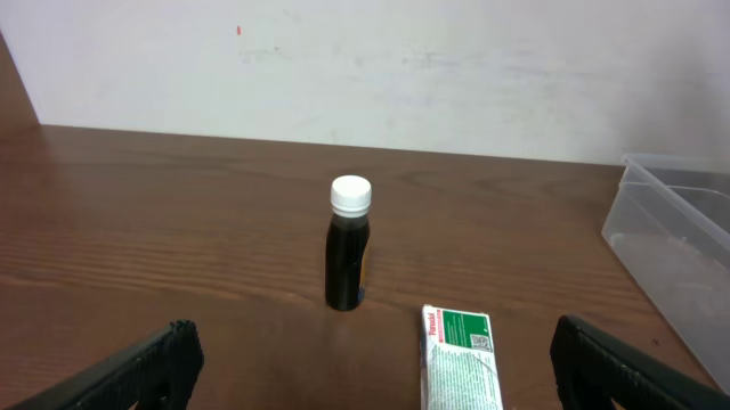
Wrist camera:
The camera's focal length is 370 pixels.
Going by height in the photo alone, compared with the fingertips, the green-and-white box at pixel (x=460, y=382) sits lower.
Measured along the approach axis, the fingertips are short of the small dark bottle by 6.7 inches.
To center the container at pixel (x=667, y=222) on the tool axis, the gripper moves 10.9 inches to the right and 3.6 inches down.
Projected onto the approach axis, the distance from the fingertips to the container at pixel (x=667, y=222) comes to 8.9 inches.
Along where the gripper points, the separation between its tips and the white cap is 7.0 inches.
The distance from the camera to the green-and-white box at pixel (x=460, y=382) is 9.2 inches.
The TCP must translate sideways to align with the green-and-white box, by 2.3 inches to the right.
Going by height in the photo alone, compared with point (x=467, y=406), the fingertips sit higher.
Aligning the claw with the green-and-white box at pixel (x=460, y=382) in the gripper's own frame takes 2.3 inches to the right and 5.1 inches down.
